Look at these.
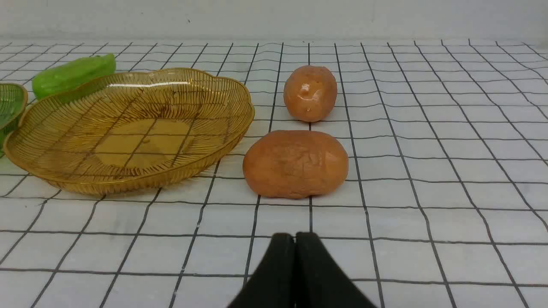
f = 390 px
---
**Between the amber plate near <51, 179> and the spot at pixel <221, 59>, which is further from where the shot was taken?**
The spot at pixel <221, 59>.

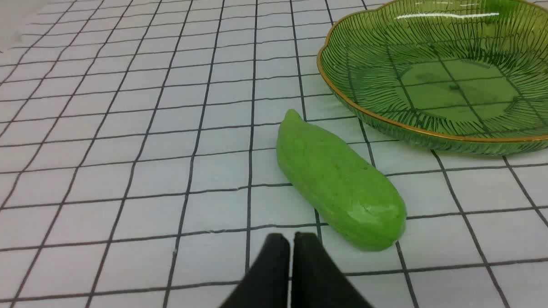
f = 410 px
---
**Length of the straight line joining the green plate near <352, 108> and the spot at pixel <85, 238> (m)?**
0.211 m.

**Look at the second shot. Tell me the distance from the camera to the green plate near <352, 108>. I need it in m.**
0.313 m.

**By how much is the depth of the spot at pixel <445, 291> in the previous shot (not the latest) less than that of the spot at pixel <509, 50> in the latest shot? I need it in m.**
0.128 m.

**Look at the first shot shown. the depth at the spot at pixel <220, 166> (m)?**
0.405 m.

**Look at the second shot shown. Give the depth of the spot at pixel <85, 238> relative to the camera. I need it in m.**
0.279 m.

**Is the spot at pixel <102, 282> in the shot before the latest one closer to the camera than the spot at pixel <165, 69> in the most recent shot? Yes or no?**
Yes.

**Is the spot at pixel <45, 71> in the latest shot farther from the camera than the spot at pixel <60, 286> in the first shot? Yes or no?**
Yes.

